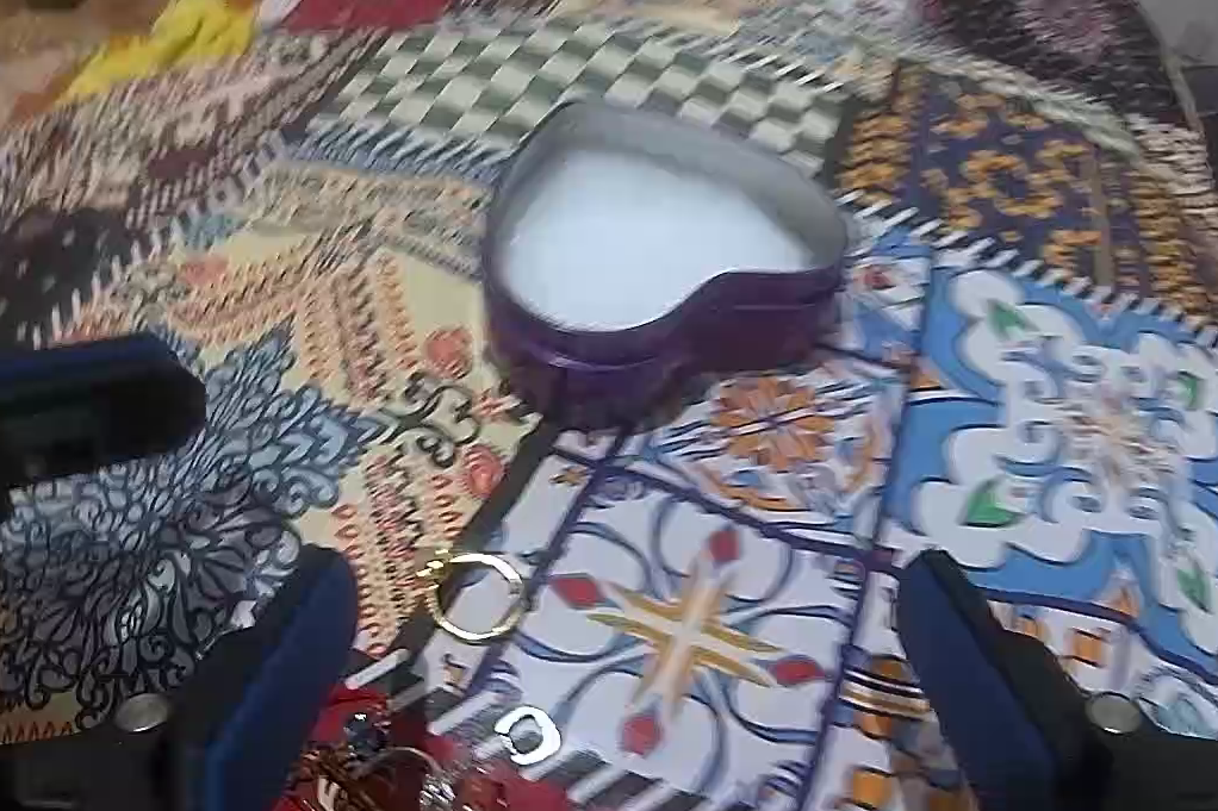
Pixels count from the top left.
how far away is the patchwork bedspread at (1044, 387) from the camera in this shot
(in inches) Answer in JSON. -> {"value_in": 7.7}
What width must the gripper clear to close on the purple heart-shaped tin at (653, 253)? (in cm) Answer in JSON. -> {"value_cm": 9.2}
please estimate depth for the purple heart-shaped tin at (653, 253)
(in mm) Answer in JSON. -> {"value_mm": 195}
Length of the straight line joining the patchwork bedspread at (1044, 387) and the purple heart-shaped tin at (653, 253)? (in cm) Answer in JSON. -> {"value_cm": 12.4}
